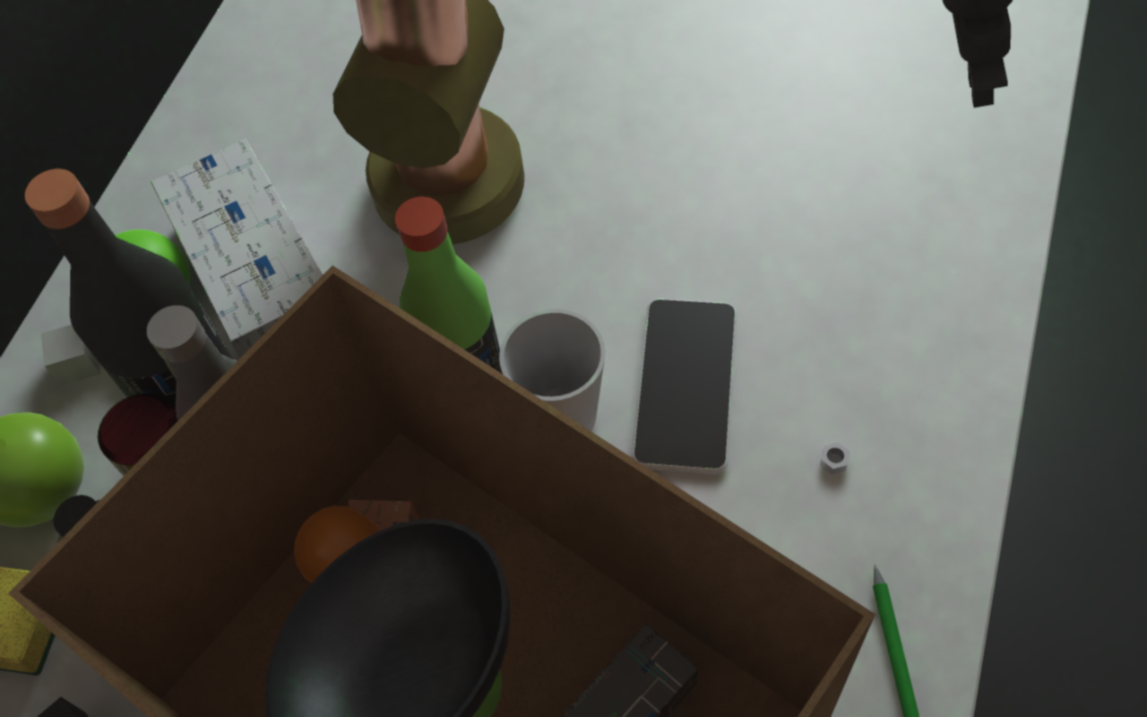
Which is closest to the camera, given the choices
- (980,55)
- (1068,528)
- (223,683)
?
(980,55)

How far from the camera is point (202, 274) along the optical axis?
962 mm

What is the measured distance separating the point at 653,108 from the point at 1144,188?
1067 millimetres

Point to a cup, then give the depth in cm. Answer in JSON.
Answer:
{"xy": [557, 361], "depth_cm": 93.2}

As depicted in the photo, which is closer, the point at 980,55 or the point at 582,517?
the point at 980,55

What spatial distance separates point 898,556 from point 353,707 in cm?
39.8

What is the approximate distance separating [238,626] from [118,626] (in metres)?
0.123

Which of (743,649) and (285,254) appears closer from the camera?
(743,649)

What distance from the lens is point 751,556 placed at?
669 millimetres

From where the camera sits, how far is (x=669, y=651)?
813 millimetres

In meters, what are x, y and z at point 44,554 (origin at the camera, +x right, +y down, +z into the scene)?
(-0.393, 0.145, 0.921)

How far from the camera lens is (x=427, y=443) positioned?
918 millimetres

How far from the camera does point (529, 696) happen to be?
0.840m

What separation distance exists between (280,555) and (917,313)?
0.519 meters

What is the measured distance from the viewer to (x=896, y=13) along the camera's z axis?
3.728 feet

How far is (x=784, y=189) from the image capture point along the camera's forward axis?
1.044m

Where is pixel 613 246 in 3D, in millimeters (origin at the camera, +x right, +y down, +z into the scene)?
(33, -93, 1027)

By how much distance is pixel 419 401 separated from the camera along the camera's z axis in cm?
84.9

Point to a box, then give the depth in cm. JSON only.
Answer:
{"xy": [238, 240], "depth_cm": 97.6}
